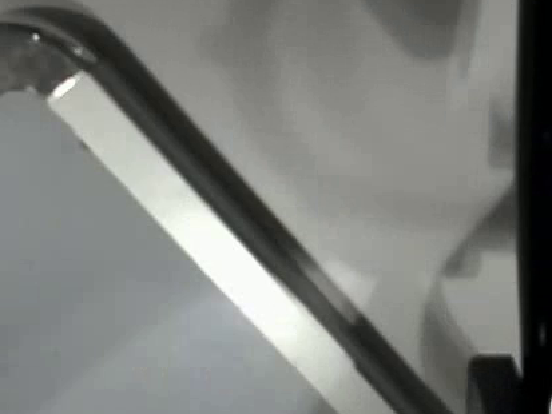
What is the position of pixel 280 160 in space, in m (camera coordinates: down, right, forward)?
(-0.010, 0.001, 0.222)

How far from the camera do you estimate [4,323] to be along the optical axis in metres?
0.235

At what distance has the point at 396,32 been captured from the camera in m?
0.210

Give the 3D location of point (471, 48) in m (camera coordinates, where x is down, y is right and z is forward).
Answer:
(-0.033, 0.042, 0.210)

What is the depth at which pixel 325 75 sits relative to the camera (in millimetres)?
214

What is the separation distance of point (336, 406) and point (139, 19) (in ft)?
0.323

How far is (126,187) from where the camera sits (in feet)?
0.706

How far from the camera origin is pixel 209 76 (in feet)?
0.709

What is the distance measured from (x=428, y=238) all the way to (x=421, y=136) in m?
0.025

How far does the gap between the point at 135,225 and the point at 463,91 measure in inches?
3.07

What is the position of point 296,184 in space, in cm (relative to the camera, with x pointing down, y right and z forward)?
(-0.5, 0.5, 22.4)

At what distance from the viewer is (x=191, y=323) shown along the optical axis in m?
0.235

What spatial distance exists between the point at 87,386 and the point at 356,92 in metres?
0.098

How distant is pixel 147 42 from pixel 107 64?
0.033 ft

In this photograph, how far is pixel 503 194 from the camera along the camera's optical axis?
0.221m

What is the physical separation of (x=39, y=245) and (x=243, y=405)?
6.3cm

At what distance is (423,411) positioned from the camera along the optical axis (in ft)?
0.762

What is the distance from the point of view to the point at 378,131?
0.716 ft
